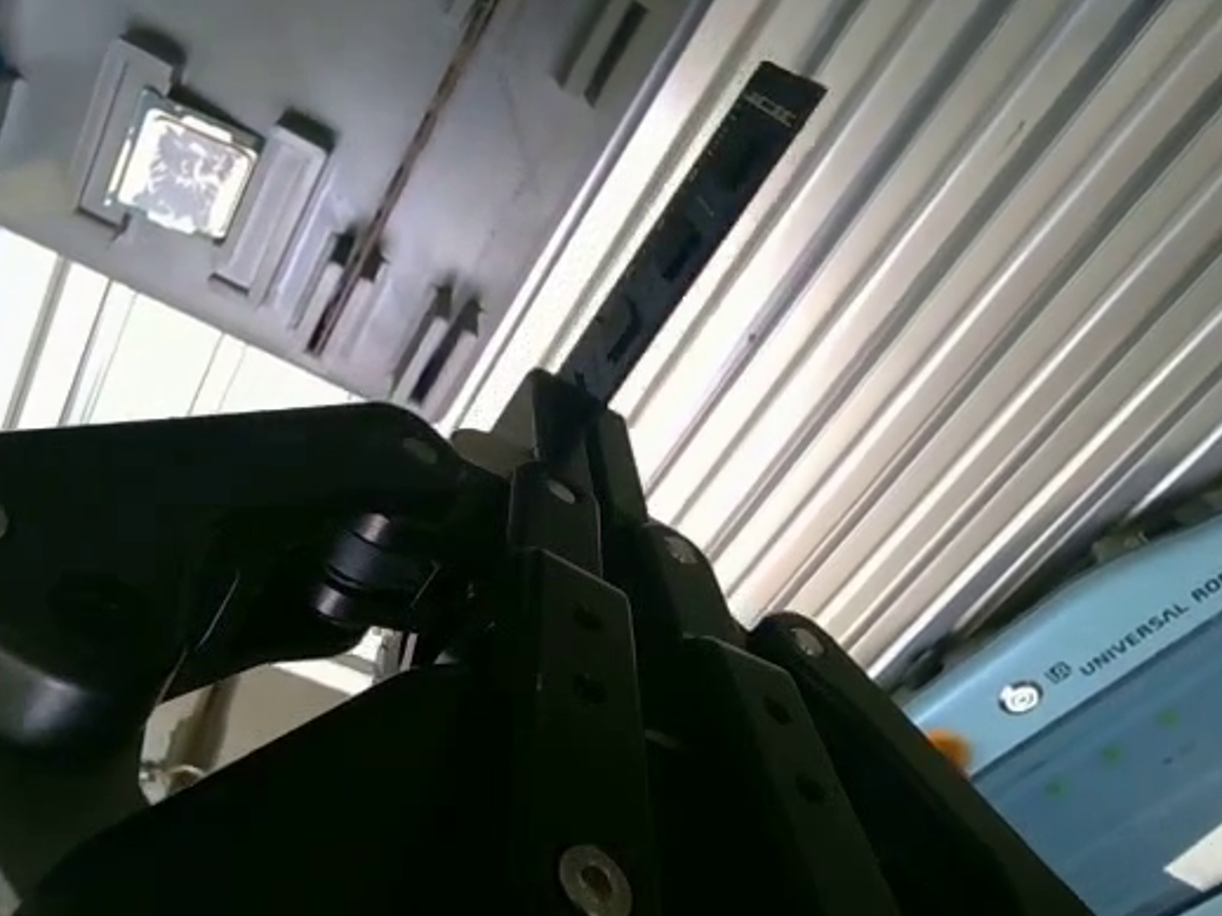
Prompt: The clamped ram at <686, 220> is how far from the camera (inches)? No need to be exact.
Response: The clamped ram at <686, 220> sits about 5 in away.

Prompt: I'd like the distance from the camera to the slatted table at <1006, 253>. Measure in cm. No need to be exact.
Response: The camera is 31 cm from the slatted table at <1006, 253>.

